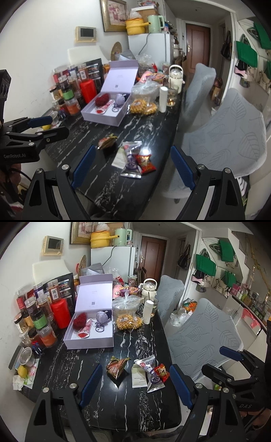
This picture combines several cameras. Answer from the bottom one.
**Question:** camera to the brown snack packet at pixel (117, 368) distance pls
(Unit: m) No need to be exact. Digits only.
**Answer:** 0.31

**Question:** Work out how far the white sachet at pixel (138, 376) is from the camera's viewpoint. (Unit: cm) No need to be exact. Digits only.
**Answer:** 34

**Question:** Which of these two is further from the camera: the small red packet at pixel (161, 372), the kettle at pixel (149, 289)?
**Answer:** kettle

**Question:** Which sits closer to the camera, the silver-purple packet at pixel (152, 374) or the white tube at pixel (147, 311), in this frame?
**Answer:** silver-purple packet

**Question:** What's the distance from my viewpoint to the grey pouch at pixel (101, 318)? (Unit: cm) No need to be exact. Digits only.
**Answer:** 50

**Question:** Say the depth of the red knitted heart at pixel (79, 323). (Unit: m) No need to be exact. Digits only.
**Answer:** 0.46

